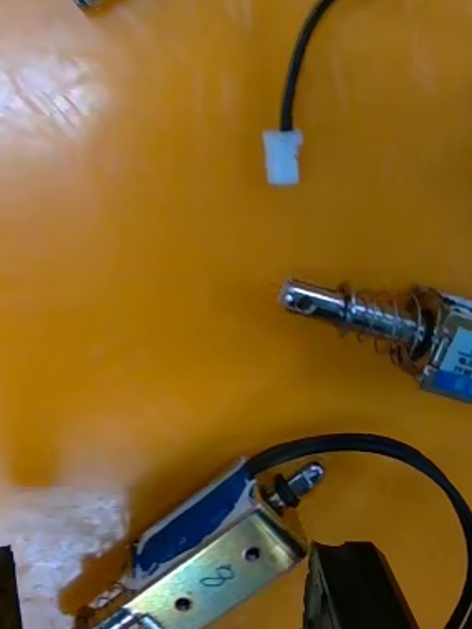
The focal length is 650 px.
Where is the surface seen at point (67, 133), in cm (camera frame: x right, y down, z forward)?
(-2.7, -2.9, 10.0)

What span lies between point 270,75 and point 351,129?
16 millimetres

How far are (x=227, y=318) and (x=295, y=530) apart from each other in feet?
0.12

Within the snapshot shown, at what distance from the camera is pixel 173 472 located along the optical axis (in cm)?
12.0

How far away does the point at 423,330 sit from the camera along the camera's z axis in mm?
107

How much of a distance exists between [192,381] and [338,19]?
64mm

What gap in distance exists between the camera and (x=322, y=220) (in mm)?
109

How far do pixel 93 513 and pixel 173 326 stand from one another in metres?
0.04

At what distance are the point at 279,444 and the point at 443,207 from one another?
5.0 centimetres

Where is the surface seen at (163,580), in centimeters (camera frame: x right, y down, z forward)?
(-1.2, 4.4, 11.1)

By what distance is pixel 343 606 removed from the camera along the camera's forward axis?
0.09 m

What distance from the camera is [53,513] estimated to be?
0.12m

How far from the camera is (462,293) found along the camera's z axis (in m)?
0.12

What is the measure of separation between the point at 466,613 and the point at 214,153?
10.2 cm

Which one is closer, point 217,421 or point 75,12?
point 75,12

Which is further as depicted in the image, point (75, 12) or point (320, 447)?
point (320, 447)

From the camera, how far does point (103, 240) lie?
0.348 ft

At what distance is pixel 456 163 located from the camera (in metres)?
0.11

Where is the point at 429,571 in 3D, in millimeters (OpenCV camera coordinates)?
(36, 49, 132)

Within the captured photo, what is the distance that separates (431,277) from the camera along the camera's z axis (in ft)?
0.37

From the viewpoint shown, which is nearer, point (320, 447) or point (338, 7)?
point (338, 7)
